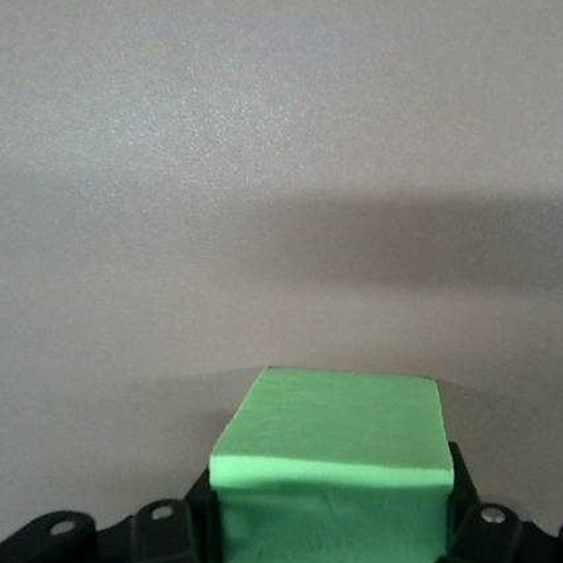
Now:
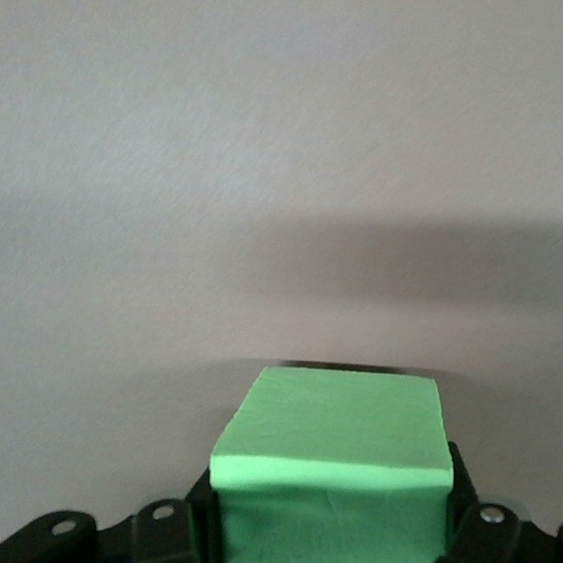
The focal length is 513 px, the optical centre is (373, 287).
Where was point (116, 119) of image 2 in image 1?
[111, 26]
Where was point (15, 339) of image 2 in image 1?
[5, 282]
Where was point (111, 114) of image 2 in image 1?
[104, 20]
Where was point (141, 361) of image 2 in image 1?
[146, 306]
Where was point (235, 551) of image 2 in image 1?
moved
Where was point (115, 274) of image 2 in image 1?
[114, 208]
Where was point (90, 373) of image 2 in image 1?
[90, 320]
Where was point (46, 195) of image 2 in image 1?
[34, 117]
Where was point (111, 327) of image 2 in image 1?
[111, 268]
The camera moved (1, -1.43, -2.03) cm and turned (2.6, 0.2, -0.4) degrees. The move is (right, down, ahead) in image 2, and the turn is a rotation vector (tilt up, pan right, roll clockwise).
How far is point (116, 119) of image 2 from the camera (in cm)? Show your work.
Same point in image 1: (111, 26)
Lens distortion: small
Corrected for the turn = (111, 26) rotated by (-2.6, -0.2, 0.4) degrees = (116, 52)
Shift in y = 52 - 119 = -67 px
Pixels from centre = 52 - 287 = -235 px
Depth = (focal length × move down - pixels from centre × move ahead) / shift = (513 × (-1.43) - (-235) × (-2.03)) / (-67) = (-733.59 - 477.05) / (-67) = -1210.64 / (-67) = 18.1 cm
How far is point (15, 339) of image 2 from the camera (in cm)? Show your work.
Same point in image 1: (5, 282)
Lens distortion: small
Corrected for the turn = (5, 282) rotated by (-2.6, -0.2, 0.4) degrees = (2, 303)
Shift in y = 303 - 339 = -36 px
Pixels from centre = 303 - 287 = 16 px
Depth = (focal length × move down - pixels from centre × move ahead) / shift = (513 × (-1.43) - 16 × (-2.03)) / (-36) = (-733.59 - (-32.48)) / (-36) = -701.11 / (-36) = 19.5 cm
